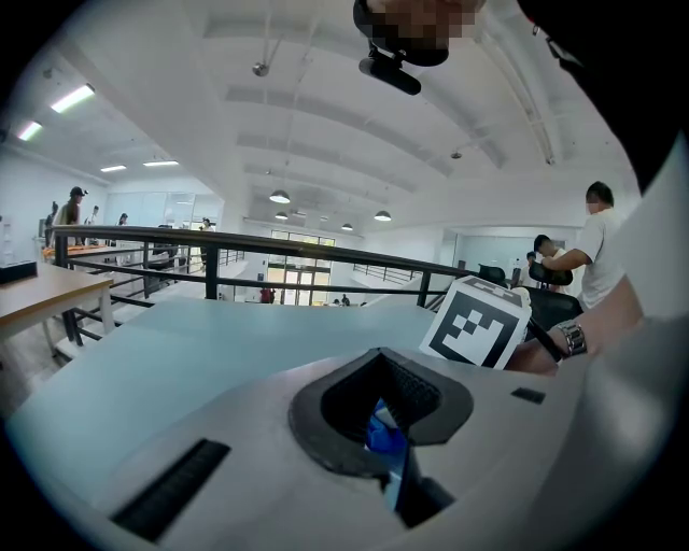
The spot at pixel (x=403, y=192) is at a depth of 199 inches.
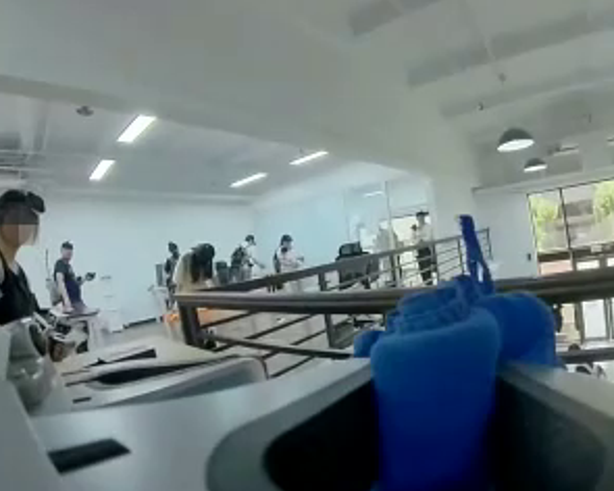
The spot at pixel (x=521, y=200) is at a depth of 213 inches.
